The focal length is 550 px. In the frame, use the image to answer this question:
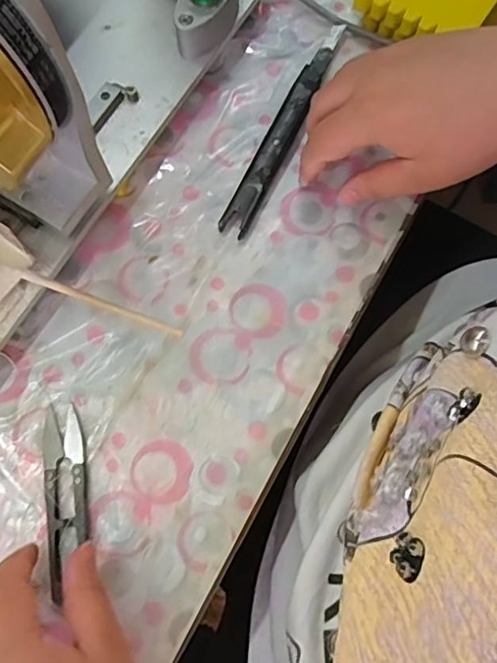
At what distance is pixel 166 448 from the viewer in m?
0.306

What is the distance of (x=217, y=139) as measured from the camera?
35.8 cm

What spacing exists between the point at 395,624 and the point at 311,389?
5.62 inches

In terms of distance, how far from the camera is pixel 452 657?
165 millimetres

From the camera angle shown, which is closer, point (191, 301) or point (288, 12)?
point (191, 301)

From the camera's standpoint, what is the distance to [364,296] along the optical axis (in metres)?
0.329

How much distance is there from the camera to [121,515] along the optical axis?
0.298m

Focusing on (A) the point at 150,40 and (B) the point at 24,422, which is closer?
(B) the point at 24,422

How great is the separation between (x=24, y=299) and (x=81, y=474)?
0.103 m

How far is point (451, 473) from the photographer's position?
19.6 centimetres

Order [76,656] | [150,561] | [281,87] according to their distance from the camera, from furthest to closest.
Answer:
[281,87] → [150,561] → [76,656]

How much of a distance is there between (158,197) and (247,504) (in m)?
0.193

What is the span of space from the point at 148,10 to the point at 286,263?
19.4 cm

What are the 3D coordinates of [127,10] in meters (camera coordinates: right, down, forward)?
(-0.080, -0.212, 0.360)

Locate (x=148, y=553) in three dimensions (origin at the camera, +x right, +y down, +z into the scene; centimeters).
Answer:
(-5.3, 11.7, 29.2)

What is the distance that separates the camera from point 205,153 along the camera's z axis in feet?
1.166

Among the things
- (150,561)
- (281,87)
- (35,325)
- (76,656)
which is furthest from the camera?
(281,87)

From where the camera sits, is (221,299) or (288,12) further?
(288,12)

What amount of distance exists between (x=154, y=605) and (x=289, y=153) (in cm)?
27.3

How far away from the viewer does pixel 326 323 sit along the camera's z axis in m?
0.325

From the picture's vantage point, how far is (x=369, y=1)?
358mm

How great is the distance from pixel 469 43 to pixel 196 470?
0.843 ft

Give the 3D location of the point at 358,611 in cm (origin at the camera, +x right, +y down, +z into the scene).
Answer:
(4.1, 10.3, 20.4)
